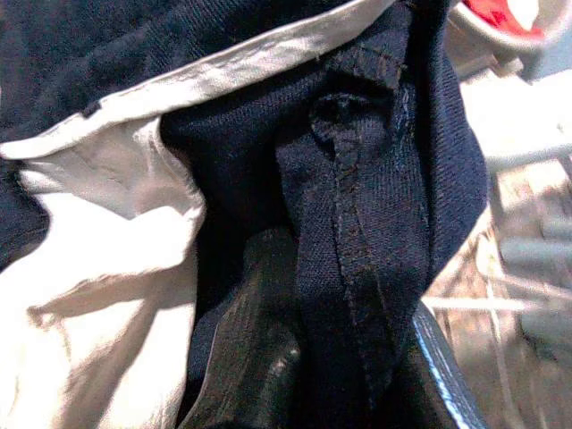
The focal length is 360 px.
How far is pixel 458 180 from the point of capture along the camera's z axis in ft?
0.207

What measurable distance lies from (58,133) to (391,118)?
7.9 cm

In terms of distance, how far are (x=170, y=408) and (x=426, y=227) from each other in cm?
7.0

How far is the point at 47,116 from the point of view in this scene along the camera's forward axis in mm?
91

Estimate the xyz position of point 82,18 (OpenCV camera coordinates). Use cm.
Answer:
(-4.4, -4.2, 7.7)

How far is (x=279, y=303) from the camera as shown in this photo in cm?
6.1

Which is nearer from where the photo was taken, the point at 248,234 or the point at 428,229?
the point at 428,229

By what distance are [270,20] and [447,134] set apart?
3.6 cm

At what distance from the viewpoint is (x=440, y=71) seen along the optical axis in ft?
0.202

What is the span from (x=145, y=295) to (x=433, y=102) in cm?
7.8

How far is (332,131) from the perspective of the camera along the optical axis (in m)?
0.063

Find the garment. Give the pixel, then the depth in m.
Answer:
(357,224), 0.059 m

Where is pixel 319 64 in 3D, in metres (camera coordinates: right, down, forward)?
(0.006, -0.026, 0.062)

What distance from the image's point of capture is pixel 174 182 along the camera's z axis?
0.267 ft

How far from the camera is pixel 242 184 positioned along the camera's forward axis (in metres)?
0.079

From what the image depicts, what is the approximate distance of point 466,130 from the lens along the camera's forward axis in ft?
0.217
